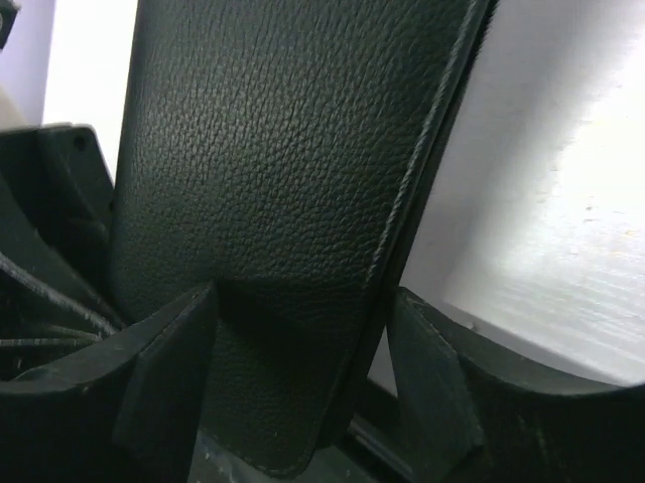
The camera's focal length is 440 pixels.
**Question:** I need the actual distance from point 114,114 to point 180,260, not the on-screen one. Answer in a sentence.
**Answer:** Taking depth into account, point 114,114 and point 180,260 are 30 centimeters apart.

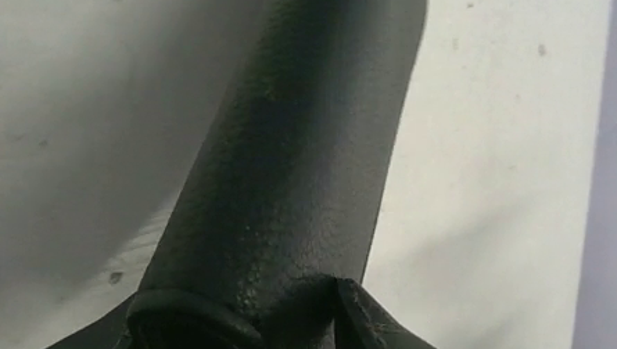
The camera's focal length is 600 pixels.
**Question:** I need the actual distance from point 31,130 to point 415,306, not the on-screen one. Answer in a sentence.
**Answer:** Taking depth into account, point 31,130 and point 415,306 are 27 centimeters apart.

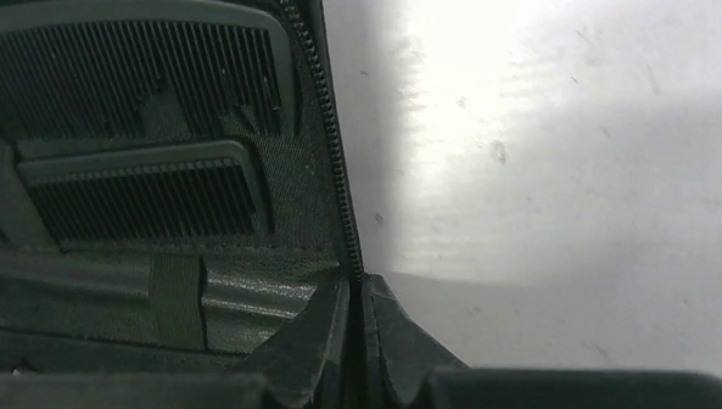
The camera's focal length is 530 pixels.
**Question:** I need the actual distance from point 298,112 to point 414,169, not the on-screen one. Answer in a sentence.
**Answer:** Taking depth into account, point 298,112 and point 414,169 are 3 centimeters apart.

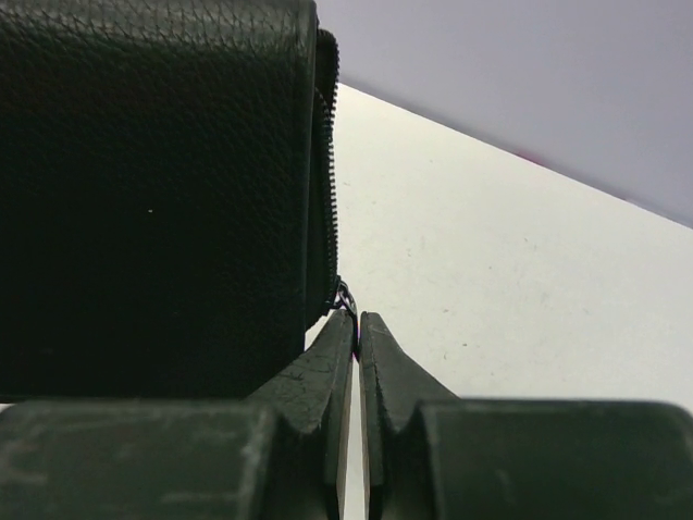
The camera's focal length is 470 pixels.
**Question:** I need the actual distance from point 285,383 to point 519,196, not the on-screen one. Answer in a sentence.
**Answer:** Taking depth into account, point 285,383 and point 519,196 are 67 centimeters apart.

